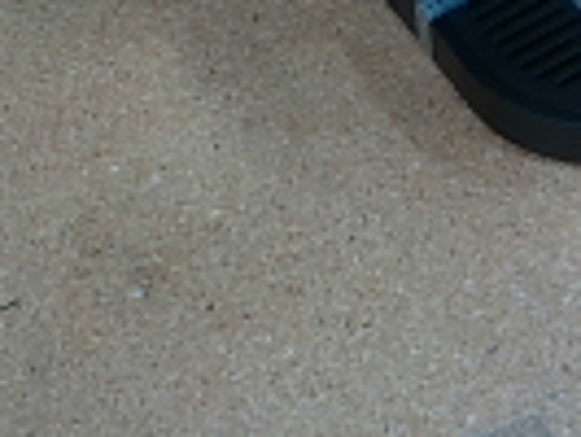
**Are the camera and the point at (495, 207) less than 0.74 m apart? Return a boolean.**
True

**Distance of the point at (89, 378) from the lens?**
About 0.480 m.

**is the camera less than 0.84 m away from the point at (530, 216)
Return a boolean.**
True

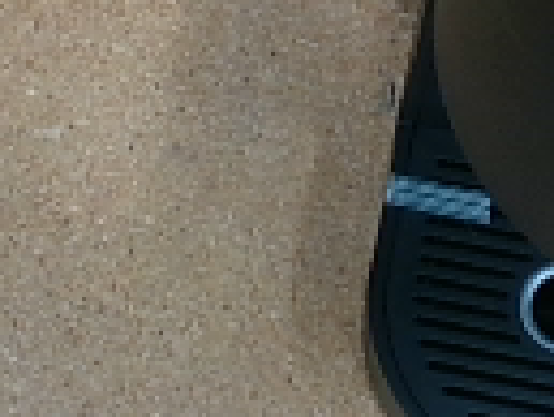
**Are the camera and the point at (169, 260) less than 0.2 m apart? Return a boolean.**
False

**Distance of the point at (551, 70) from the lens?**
About 0.193 m.

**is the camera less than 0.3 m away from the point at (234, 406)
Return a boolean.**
False

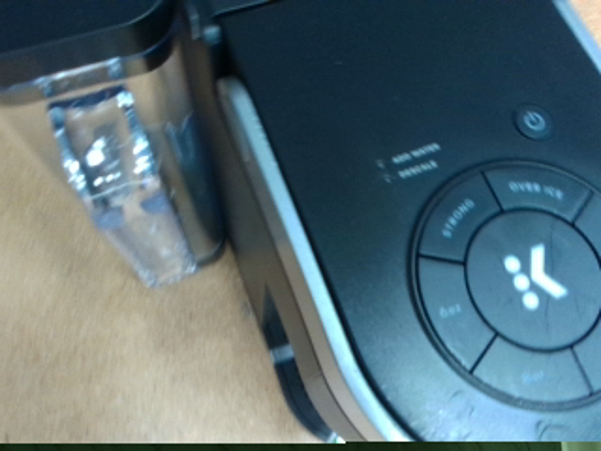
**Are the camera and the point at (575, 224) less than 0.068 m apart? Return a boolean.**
False

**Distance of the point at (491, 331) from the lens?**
About 0.153 m.

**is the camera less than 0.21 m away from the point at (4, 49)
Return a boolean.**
True

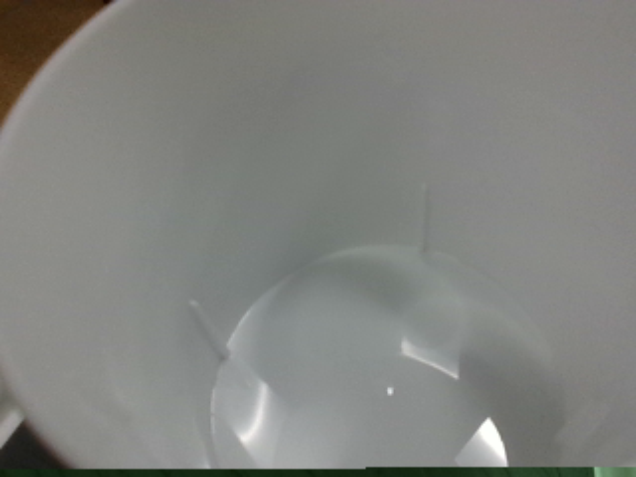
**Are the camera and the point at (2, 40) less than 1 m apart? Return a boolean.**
True

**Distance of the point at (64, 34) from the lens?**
About 0.517 m.

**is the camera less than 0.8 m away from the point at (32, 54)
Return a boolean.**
True

